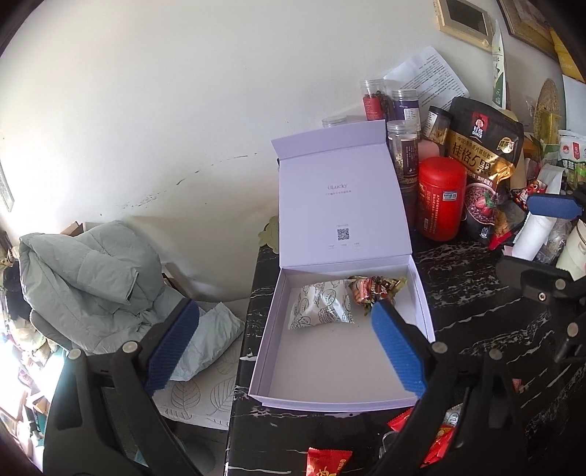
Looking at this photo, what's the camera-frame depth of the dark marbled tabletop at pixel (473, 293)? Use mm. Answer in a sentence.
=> The dark marbled tabletop at pixel (473, 293) lies at roughly 273 millimetres from the camera.
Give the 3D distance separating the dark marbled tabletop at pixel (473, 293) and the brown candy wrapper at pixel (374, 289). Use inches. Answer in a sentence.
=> The dark marbled tabletop at pixel (473, 293) and the brown candy wrapper at pixel (374, 289) are 7.6 inches apart.
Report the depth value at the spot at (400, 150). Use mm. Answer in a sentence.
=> The spot at (400, 150) sits 356 millimetres from the camera.
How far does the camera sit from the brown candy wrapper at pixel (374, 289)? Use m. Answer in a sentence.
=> Seen from the camera, the brown candy wrapper at pixel (374, 289) lies at a depth of 0.298 metres.
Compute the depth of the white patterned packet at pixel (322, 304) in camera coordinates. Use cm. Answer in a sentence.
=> Along the camera's viewing axis, the white patterned packet at pixel (322, 304) is 31.4 centimetres out.
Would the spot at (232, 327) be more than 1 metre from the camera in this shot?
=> No.
